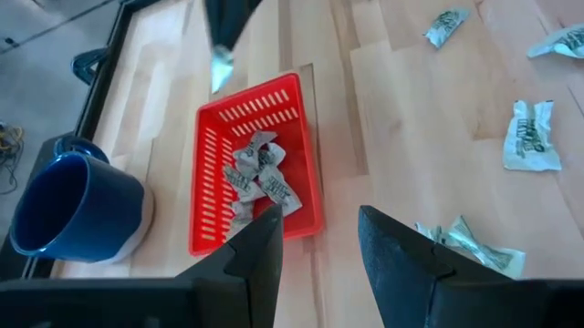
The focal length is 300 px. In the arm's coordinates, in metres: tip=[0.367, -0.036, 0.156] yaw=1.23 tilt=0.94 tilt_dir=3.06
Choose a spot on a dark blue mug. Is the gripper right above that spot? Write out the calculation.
Dark blue mug: at (82, 220)
Going straight down, the gripper lands at: (372, 283)
Offset right in the picture ≈ -0.242 m
Offset up in the picture ≈ 0.055 m
Picture right, in the arm's axes = (cos(yaw), sin(yaw)) = (cos(1.23), sin(1.23)) = (0.334, 0.942)
Picture up, in the arm's axes = (-sin(yaw), cos(yaw)) = (-0.942, 0.334)
Move = offset right × picture right + offset up × picture up = -0.242 × (0.334, 0.942) + 0.055 × (-0.942, 0.334) = (-0.133, -0.210) m
Target = tip + move = (0.367, -0.036) + (-0.133, -0.210) = (0.234, -0.246) m
Distance to move = √((-0.133)² + (-0.210)²) = 0.249 m
Lined up (within 0.02 m)? 0.249 ≥ 0.02, so no
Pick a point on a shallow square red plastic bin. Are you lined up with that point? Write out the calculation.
Shallow square red plastic bin: at (265, 108)
Going straight down, the gripper lands at: (372, 283)
Offset right in the picture ≈ -0.080 m
Offset up in the picture ≈ 0.166 m
Picture right, in the arm's axes = (cos(yaw), sin(yaw)) = (cos(1.23), sin(1.23)) = (0.334, 0.942)
Picture up, in the arm's axes = (-sin(yaw), cos(yaw)) = (-0.942, 0.334)
Move = offset right × picture right + offset up × picture up = -0.080 × (0.334, 0.942) + 0.166 × (-0.942, 0.334) = (-0.183, -0.020) m
Target = tip + move = (0.367, -0.036) + (-0.183, -0.020) = (0.184, -0.056) m
Distance to move = √((-0.183)² + (-0.020)²) = 0.184 m
Lined up (within 0.02 m)? 0.184 ≥ 0.02, so no
